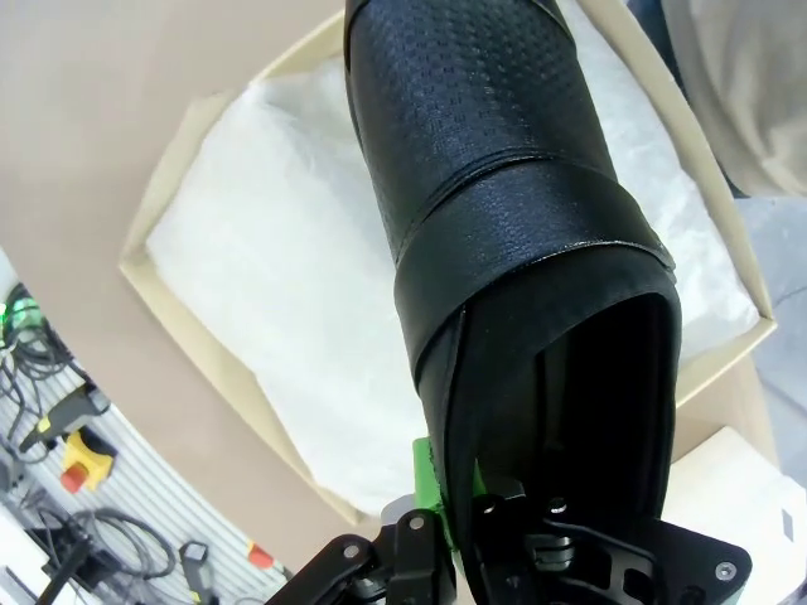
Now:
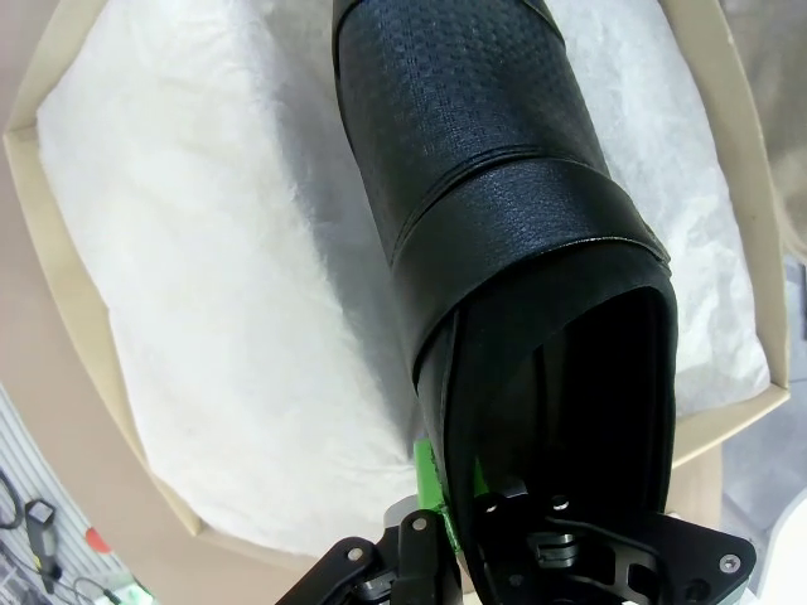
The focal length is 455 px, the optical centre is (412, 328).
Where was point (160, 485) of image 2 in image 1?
[321, 493]
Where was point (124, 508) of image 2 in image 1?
[290, 520]
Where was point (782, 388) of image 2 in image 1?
[769, 319]
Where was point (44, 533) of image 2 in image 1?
[201, 569]
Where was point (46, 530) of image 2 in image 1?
[202, 565]
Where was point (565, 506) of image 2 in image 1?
on the gripper
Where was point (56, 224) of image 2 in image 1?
[191, 319]
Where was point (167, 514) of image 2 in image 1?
[328, 515]
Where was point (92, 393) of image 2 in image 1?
[252, 437]
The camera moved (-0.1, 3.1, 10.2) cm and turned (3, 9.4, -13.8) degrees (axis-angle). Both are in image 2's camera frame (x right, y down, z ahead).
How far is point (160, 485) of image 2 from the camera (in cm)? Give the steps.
In image 1: (321, 493)
Lens distortion: too large to triangulate
Estimated depth: about 33.7 cm
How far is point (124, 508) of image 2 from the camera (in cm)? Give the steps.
In image 1: (290, 520)
Lens distortion: too large to triangulate
Estimated depth: about 35.3 cm
